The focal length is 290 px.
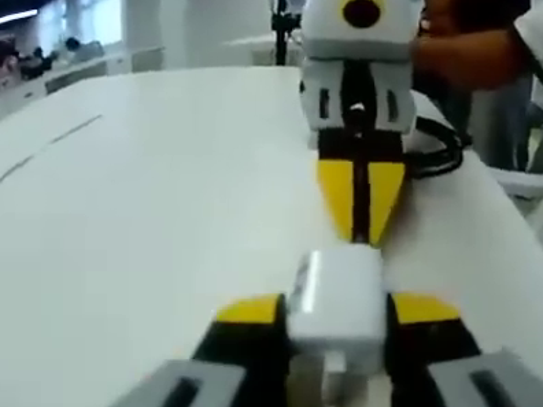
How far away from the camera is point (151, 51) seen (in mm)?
3641

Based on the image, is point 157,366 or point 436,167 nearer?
point 157,366

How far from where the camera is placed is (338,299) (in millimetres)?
95

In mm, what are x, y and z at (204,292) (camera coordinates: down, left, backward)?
(48, 37, -148)

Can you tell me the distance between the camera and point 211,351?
0.08m

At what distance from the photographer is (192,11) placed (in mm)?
4276

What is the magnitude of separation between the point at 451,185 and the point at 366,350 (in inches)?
7.45

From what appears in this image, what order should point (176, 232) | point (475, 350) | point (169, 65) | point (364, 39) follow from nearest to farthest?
point (475, 350)
point (364, 39)
point (176, 232)
point (169, 65)

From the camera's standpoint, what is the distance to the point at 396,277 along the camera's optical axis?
0.473ft

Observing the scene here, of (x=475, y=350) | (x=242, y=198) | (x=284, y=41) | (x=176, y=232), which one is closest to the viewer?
(x=475, y=350)

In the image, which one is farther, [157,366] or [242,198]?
[242,198]

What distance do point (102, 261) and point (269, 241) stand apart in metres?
0.11

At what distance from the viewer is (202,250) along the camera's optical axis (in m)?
0.17

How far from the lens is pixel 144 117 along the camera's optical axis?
41.5 cm

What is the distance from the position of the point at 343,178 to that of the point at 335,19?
100mm

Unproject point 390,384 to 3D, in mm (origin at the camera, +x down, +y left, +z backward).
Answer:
(77, -43, -95)

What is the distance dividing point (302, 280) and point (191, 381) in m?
0.06

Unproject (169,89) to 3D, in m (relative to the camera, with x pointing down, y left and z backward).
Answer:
(-0.235, 0.233, -0.570)

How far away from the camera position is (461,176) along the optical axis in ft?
0.73

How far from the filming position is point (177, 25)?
3.90 metres

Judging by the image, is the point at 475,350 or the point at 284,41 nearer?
the point at 475,350

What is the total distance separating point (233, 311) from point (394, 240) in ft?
0.37

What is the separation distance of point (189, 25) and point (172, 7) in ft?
2.77
